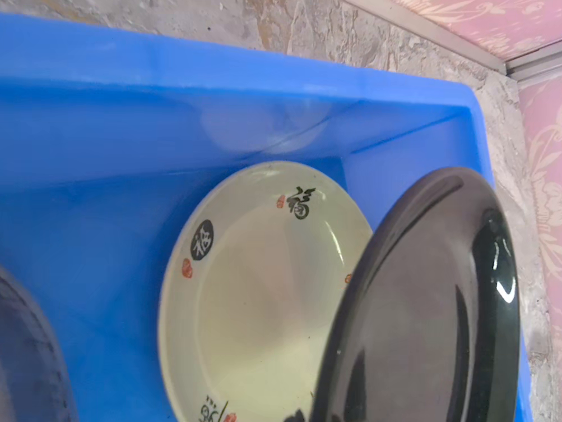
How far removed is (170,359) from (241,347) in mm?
44

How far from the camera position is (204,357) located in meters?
0.176

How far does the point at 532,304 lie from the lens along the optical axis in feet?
1.574

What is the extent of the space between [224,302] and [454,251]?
0.356 feet

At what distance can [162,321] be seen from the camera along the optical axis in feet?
0.509

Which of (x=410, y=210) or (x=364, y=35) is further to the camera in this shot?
(x=364, y=35)

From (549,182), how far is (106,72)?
0.666m

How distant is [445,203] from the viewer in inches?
5.14

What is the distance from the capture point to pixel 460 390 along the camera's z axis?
15.7 centimetres

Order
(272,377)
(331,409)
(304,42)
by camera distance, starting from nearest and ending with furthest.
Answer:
1. (331,409)
2. (272,377)
3. (304,42)

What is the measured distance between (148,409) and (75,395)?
0.098 feet

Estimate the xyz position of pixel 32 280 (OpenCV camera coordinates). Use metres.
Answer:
(-0.090, 0.024, 0.147)

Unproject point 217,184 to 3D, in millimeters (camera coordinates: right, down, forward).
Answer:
(-31, -12, 197)

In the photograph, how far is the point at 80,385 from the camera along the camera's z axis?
6.00 inches

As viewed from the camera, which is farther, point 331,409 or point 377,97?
point 377,97

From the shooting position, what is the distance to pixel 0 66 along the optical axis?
0.231ft

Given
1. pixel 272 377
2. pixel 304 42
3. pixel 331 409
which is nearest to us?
pixel 331 409

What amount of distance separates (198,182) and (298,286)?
7.9 centimetres

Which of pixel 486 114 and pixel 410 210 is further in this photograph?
pixel 486 114

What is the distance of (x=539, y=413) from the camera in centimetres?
45.7

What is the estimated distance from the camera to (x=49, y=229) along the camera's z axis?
152 millimetres

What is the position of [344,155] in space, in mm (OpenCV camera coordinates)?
(44, -35, 252)
